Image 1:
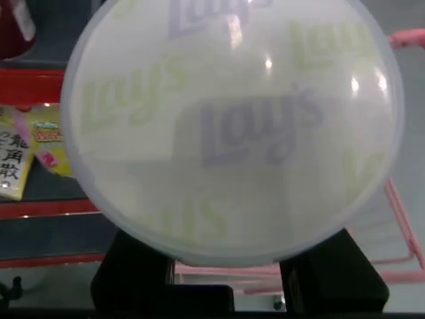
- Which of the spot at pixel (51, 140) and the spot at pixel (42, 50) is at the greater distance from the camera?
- the spot at pixel (51, 140)
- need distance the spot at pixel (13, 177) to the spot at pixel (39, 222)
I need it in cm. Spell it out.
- forty-three centimetres
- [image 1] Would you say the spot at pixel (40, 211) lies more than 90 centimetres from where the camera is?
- no
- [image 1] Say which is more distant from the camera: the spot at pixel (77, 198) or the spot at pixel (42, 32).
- the spot at pixel (77, 198)
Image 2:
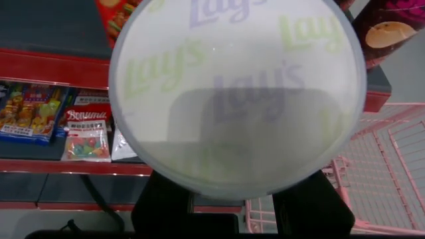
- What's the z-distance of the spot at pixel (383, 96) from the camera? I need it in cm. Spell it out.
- thirty-five centimetres
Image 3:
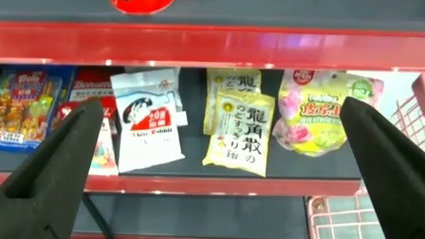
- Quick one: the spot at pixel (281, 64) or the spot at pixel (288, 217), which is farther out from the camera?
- the spot at pixel (288, 217)
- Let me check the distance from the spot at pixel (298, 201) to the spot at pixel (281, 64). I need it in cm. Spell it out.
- eighty-four centimetres
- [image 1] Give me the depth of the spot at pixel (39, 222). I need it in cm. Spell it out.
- ninety-eight centimetres
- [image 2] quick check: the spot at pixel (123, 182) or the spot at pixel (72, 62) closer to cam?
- the spot at pixel (72, 62)
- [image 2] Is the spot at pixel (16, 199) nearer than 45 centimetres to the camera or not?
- no
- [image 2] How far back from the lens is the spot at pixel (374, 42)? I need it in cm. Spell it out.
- twenty-eight centimetres
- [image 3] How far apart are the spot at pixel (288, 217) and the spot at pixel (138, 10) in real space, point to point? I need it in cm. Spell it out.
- ninety-two centimetres
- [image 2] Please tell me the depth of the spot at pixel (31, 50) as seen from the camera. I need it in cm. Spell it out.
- twenty-six centimetres
